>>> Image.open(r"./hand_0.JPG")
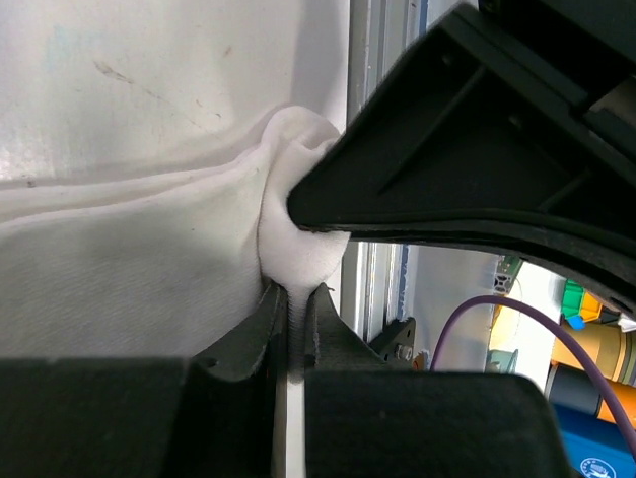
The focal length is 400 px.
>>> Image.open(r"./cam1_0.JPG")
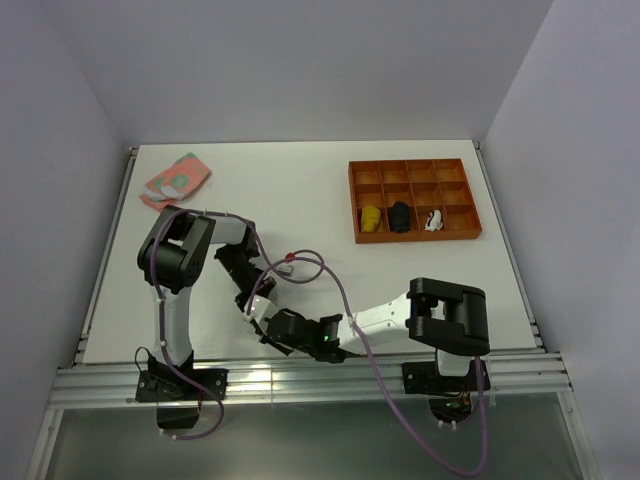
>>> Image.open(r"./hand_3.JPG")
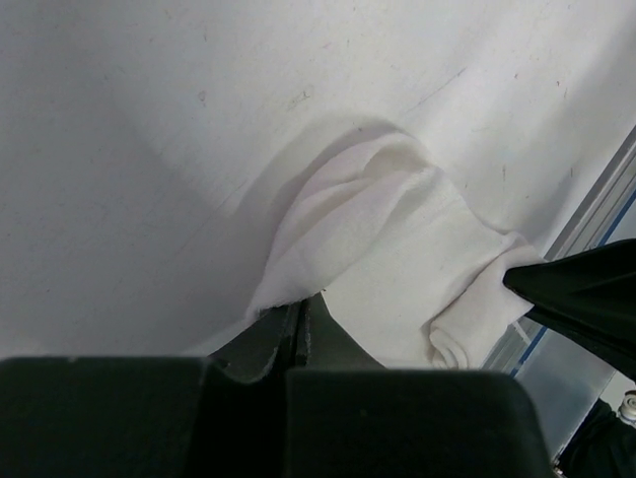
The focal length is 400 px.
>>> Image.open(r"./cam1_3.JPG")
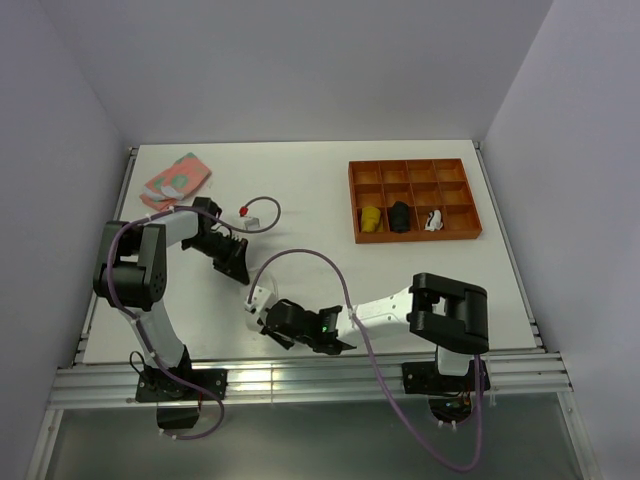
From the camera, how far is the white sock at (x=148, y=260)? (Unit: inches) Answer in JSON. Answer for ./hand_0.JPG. {"answer_in": 4.5}
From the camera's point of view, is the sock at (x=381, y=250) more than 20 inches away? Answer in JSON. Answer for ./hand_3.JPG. {"answer": false}
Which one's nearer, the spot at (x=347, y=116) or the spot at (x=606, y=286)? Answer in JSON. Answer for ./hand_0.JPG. {"answer": "spot at (x=606, y=286)"}
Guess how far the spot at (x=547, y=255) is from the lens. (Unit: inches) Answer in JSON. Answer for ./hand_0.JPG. {"answer_in": 4.8}
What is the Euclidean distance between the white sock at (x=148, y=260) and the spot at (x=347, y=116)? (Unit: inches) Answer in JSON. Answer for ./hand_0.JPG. {"answer_in": 4.9}
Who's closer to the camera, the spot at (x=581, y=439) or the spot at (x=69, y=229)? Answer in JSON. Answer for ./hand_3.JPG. {"answer": "spot at (x=69, y=229)"}
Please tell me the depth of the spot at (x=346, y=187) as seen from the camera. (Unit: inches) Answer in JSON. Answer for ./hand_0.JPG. {"answer_in": 5.5}
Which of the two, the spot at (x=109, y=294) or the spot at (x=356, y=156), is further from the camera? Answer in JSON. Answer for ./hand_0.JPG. {"answer": "spot at (x=356, y=156)"}
